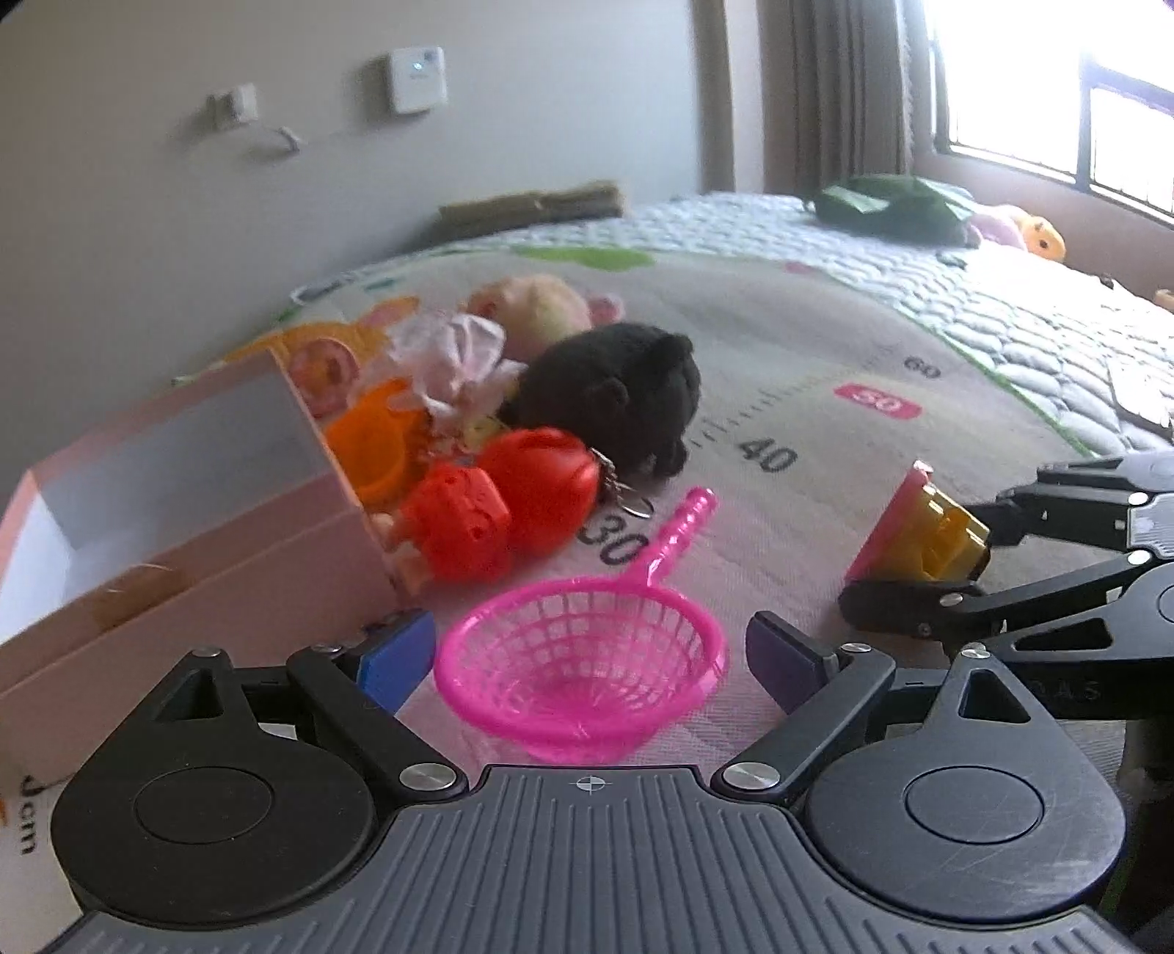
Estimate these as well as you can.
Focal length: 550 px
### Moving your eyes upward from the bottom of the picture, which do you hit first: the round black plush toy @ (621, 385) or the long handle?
the long handle

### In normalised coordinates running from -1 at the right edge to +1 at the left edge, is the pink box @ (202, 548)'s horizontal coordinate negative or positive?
positive

